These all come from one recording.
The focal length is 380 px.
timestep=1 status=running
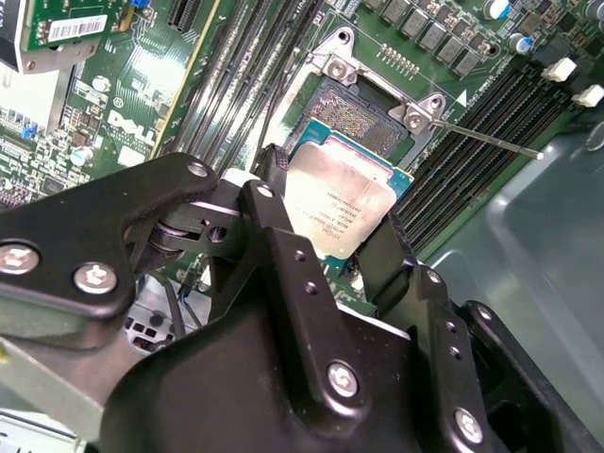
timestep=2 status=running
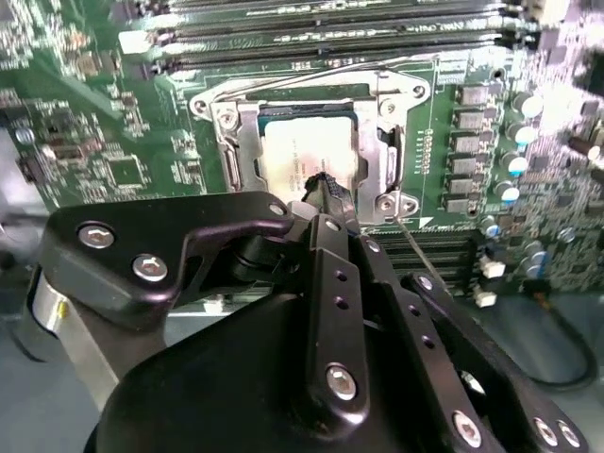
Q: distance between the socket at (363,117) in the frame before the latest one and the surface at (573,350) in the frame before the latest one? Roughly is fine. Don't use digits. One hundred thirty-five millimetres
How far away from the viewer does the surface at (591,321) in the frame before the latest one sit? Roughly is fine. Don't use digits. One hundred thirty-nine millimetres
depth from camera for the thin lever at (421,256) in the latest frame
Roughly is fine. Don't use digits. One hundred ninety-seven millimetres
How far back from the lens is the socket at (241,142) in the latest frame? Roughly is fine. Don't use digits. One hundred sixty-eight millimetres
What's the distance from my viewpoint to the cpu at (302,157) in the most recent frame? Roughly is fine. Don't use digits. One hundred sixty-nine millimetres
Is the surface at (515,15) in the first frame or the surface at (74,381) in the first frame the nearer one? The surface at (74,381) in the first frame
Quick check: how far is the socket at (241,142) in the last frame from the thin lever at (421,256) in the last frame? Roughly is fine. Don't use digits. One hundred nine millimetres
